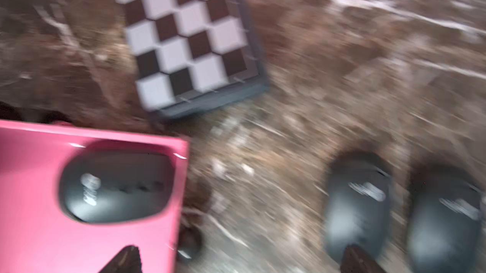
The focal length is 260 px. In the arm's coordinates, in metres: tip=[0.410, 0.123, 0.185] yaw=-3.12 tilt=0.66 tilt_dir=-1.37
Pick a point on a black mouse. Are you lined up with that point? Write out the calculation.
Black mouse: pixel (358, 177)
Where the gripper would land, going straight down: (262, 197)
Error right in the image ≈ 0.084 m
Error up in the image ≈ 0.021 m
Image right, in the arm's axes = (cos(yaw), sin(yaw)) = (cos(-3.12), sin(-3.12)) = (-1.000, -0.022)
Image up, in the arm's axes = (-sin(yaw), cos(yaw)) = (0.022, -1.000)
Move = error right × image right + error up × image up = 0.084 × (-1.000, -0.022) + 0.021 × (0.022, -1.000) = (-0.084, -0.023) m
Goal = tip + move = (0.410, 0.123) + (-0.084, -0.023) = (0.326, 0.100) m
Distance to move = √((-0.084)² + (-0.023)²) = 0.087 m
Lined up (within 0.02 m)? 0.087 ≥ 0.02, so no
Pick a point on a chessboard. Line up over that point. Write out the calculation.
Chessboard: pixel (192, 43)
Where the gripper would land, going straight down: (262, 197)
Error right in the image ≈ -0.065 m
Error up in the image ≈ 0.137 m
Image right, in the arm's axes = (cos(yaw), sin(yaw)) = (cos(-3.12), sin(-3.12)) = (-1.000, -0.022)
Image up, in the arm's axes = (-sin(yaw), cos(yaw)) = (0.022, -1.000)
Move = error right × image right + error up × image up = -0.065 × (-1.000, -0.022) + 0.137 × (0.022, -1.000) = (0.068, -0.136) m
Goal = tip + move = (0.410, 0.123) + (0.068, -0.136) = (0.478, -0.013) m
Distance to move = √(0.068² + (-0.136)²) = 0.152 m
Lined up before moving (within 0.02 m)? 0.152 ≥ 0.02, so no
